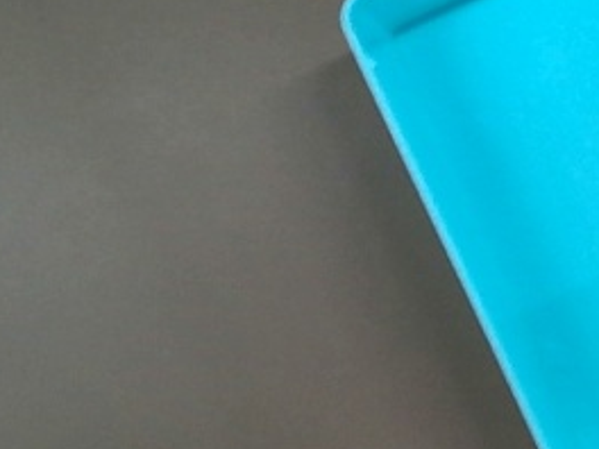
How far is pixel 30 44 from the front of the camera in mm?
558

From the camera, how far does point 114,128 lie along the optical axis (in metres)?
0.554

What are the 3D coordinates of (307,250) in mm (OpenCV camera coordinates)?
(6, 16, 540)

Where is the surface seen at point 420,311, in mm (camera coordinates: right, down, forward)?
(74, 53, 530)

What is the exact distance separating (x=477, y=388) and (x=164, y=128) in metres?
0.246

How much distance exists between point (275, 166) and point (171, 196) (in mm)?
67

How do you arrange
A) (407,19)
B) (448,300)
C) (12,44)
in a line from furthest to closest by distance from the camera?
(12,44) > (448,300) > (407,19)

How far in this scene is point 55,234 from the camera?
57.1 centimetres

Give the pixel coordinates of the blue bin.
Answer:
[493, 277]

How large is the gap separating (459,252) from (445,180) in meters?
0.076

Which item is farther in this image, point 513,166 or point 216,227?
point 216,227

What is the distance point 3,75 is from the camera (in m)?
0.564

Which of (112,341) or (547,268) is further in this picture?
(112,341)

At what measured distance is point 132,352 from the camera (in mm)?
571

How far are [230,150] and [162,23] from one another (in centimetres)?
8.4

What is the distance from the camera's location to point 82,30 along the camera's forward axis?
55.0 cm

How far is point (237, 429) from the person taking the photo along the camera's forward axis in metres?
0.563

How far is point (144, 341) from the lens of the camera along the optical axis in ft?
1.864
